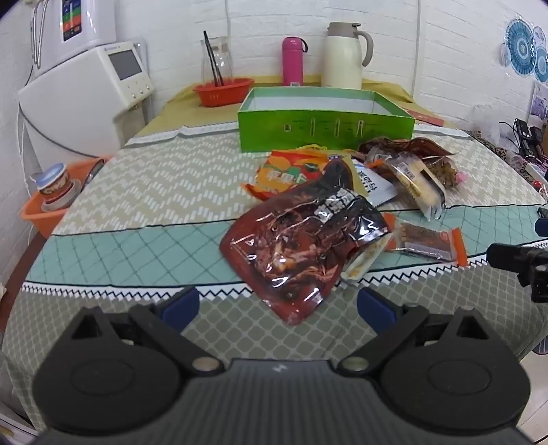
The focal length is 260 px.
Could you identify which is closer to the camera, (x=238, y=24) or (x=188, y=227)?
(x=188, y=227)

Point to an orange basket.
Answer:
[44,217]

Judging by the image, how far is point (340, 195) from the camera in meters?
0.221

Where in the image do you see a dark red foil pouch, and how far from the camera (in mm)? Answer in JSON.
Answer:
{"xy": [301, 246], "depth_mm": 206}

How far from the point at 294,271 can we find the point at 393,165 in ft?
0.543

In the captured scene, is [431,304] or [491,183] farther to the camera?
[491,183]

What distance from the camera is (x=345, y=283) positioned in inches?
7.87

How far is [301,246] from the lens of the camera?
8.11 inches

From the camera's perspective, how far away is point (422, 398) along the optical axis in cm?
4.0

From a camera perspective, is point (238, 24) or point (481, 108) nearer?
point (238, 24)

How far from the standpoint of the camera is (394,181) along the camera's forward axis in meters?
0.308

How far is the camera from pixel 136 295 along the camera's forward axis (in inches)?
7.51

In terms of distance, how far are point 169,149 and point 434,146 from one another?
43.0 centimetres

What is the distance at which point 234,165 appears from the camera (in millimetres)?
357

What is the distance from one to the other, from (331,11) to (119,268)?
2.946ft

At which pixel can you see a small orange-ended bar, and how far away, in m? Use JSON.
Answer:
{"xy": [427, 245], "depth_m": 0.219}

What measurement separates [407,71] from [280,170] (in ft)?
2.740

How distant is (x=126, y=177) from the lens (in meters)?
0.354

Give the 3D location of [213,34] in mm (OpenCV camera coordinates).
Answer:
(-221, -622, 626)

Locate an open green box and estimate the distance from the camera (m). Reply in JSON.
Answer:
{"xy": [325, 131], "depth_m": 0.362}

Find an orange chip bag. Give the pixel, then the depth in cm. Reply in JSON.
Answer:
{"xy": [291, 170], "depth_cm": 27.2}

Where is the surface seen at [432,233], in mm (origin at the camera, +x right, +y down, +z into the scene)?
(154, 6, 231)
